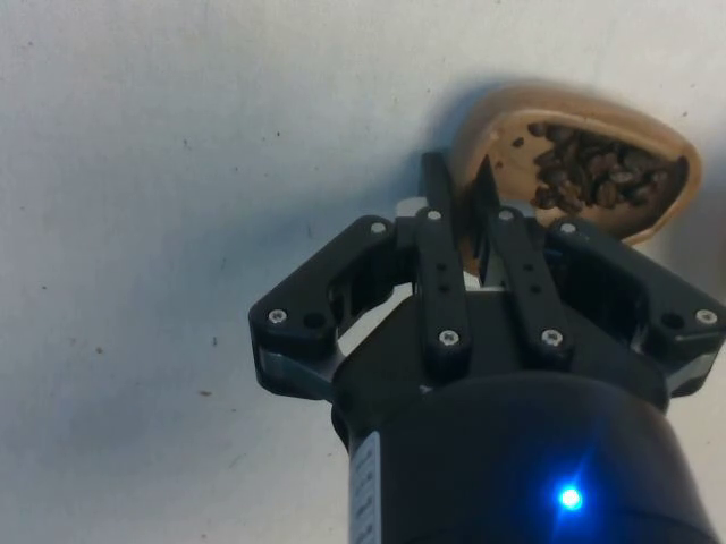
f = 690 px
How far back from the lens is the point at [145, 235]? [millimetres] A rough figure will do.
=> Estimated at 272 mm.
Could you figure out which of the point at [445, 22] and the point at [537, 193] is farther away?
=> It would be the point at [537, 193].
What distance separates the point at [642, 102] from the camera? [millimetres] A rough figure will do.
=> It's roughly 258 mm from the lens.
